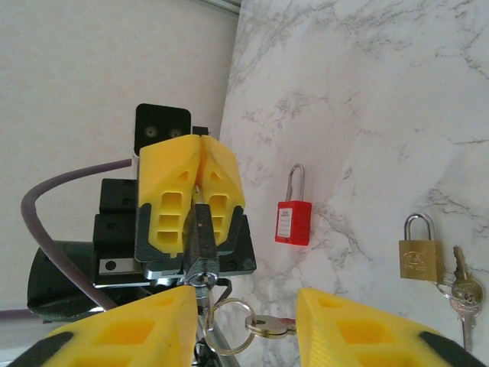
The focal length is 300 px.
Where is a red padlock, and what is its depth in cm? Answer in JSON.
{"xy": [294, 218], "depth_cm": 30.6}
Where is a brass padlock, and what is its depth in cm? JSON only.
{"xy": [419, 259], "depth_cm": 18.1}
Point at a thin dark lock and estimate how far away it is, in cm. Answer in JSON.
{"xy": [200, 233], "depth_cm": 12.2}
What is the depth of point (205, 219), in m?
0.127
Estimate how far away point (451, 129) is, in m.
0.185
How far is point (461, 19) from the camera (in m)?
0.190
